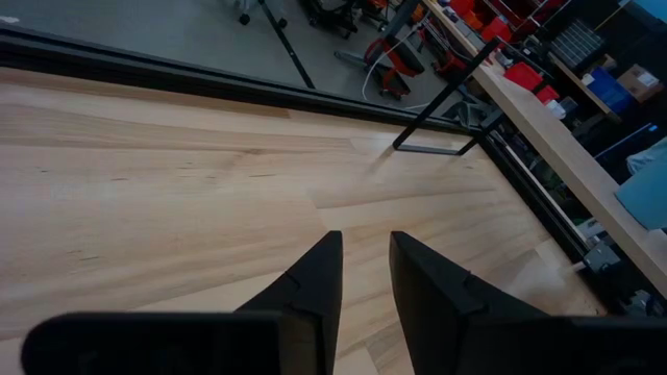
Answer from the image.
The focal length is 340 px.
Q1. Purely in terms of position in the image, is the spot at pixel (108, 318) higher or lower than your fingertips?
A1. lower

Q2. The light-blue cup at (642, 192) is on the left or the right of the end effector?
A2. right

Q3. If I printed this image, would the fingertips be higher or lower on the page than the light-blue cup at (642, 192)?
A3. lower

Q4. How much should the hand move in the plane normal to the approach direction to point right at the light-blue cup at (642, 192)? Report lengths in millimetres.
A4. right: 312, then down: 66

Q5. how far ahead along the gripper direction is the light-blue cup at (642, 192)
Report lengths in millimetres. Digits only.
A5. 235

